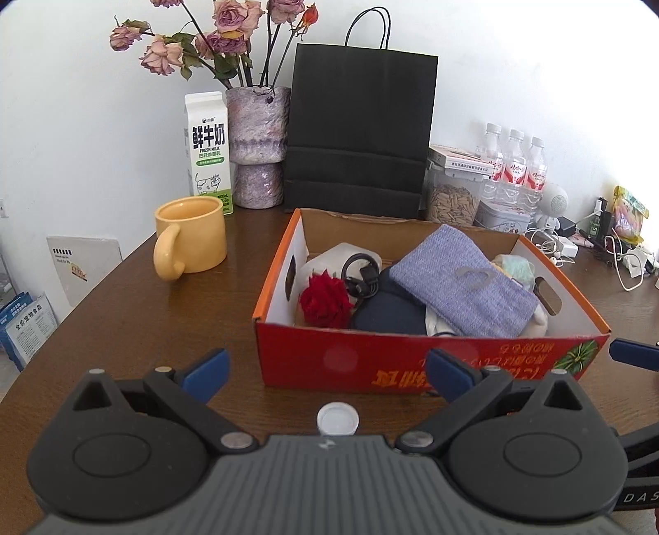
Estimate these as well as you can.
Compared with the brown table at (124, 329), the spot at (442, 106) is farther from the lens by twenty-seven centimetres.
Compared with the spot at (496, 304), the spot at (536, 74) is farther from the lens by twenty centimetres.
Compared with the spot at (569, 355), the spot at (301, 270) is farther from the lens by twelve centimetres.
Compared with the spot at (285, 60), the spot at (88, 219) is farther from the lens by twenty-four centimetres.
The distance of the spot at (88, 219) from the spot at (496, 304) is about one hundred seven centimetres.
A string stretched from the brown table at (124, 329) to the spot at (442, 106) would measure sixty-eight centimetres.
